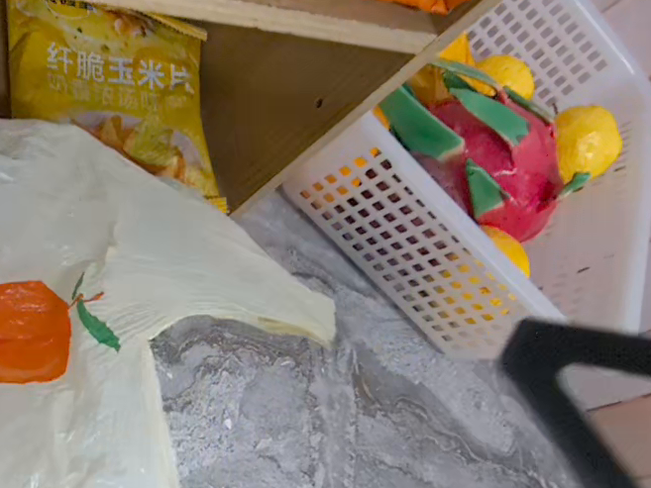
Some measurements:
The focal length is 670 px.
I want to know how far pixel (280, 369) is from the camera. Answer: 44.7 centimeters
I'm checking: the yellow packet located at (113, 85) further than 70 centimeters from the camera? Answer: No
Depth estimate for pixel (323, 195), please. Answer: 49.1 centimeters
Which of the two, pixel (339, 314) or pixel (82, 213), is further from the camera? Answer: Pixel (339, 314)
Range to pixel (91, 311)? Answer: 25.2 centimeters
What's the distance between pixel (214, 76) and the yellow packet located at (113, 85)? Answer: 8.4 centimeters
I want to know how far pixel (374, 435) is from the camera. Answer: 48.2 centimeters
